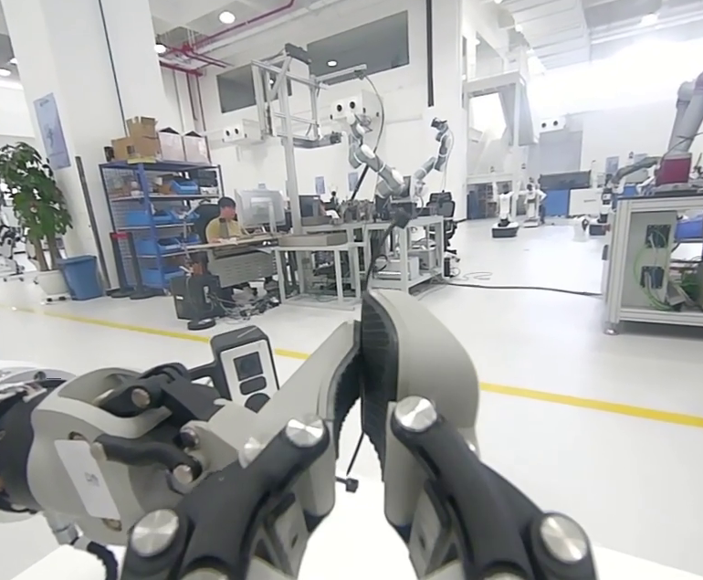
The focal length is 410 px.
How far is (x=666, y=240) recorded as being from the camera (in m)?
2.668

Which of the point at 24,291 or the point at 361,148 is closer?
the point at 361,148

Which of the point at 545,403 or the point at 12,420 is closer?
the point at 12,420

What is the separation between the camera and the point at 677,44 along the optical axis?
5873 millimetres

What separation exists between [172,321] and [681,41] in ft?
24.951

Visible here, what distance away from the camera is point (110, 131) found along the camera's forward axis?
4230 mm

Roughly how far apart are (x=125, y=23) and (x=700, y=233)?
17.526 feet

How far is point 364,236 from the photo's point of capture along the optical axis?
154.95 inches

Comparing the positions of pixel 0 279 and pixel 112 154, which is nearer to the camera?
pixel 112 154

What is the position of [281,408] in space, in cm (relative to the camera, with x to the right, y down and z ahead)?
(-1.6, 2.8, 9.4)

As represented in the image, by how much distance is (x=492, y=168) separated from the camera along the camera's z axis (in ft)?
21.564

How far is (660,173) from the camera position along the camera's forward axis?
9.142 feet

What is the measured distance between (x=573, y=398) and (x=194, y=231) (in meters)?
3.973

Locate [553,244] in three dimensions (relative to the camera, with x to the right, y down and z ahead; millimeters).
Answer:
(2957, -634, 5907)

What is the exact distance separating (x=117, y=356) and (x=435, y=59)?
5.853 m

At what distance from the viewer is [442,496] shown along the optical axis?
7.2 cm

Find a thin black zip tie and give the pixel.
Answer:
[355, 450]

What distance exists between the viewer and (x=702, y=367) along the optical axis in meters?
2.181
